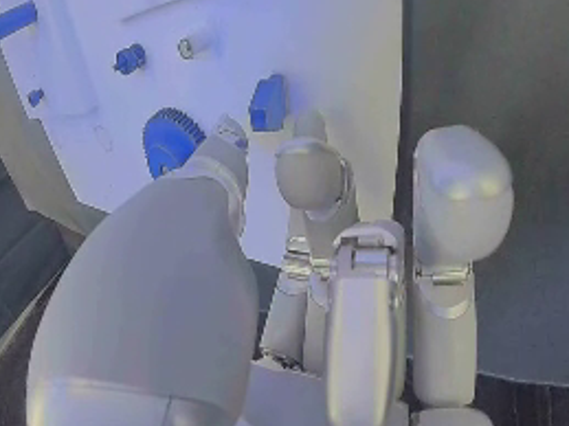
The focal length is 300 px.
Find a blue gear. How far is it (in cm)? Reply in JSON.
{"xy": [170, 137], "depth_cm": 18.6}
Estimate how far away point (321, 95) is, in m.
0.137
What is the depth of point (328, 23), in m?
0.118
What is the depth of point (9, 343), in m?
0.852
